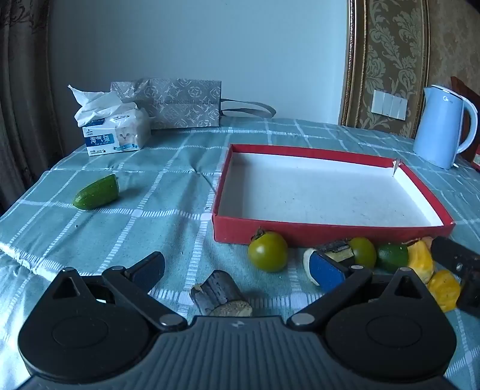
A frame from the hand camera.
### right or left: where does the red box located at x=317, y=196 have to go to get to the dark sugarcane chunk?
left

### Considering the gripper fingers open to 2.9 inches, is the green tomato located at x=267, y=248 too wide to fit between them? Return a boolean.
False

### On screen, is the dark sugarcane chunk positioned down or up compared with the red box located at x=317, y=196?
down

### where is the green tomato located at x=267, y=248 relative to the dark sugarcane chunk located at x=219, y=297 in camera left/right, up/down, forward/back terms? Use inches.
right: 1.4; up: 0.9; forward: 1.8

